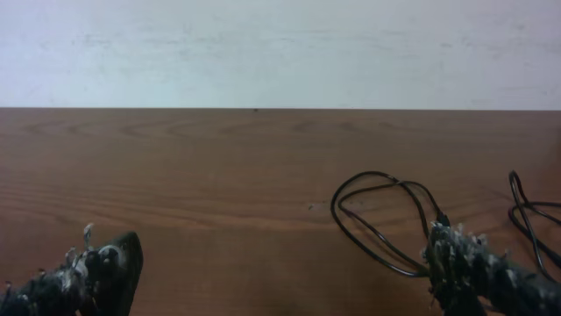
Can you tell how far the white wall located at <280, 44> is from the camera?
about 54.9 cm
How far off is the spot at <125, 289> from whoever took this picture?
about 8.9 cm
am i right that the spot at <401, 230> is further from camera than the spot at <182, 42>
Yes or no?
no
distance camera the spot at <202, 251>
about 29.9 cm
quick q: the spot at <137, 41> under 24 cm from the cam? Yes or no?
no
